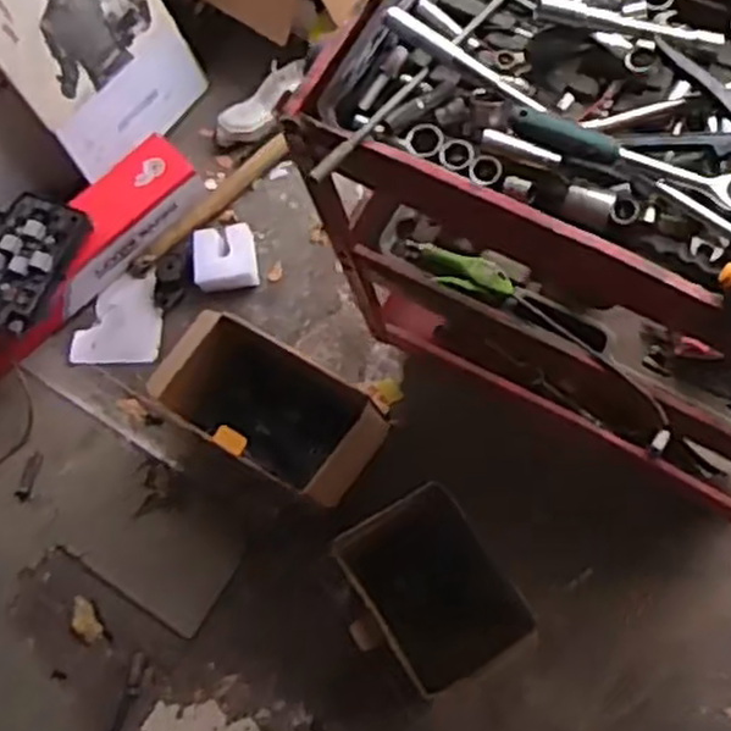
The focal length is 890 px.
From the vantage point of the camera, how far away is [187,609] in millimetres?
1537

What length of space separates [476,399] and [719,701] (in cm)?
60.2

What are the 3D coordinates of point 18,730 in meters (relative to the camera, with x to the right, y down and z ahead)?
(-0.539, 0.568, 1.501)

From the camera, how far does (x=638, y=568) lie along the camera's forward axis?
56.70 inches

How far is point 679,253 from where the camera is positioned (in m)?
0.796

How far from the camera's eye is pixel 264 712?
1467 millimetres

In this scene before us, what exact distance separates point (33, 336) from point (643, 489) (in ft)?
3.538

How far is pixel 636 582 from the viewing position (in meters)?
1.437

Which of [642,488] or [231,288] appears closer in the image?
[642,488]

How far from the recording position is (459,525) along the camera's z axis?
4.313 feet

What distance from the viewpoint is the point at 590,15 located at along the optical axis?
2.644ft

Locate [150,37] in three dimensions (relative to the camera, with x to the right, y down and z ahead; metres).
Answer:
(-0.405, -0.628, 1.698)

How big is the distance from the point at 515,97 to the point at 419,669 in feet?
2.762

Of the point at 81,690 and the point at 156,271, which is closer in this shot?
the point at 81,690

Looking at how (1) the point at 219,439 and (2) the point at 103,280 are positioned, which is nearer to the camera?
(1) the point at 219,439

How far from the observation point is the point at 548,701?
1412 millimetres

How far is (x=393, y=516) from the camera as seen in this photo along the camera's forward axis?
132.3 centimetres

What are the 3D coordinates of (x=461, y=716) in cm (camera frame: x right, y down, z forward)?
(15.4, 54.0, 142.1)

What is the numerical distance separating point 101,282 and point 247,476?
468mm

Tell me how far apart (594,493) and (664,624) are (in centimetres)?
22.7

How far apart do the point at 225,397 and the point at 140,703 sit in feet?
1.630
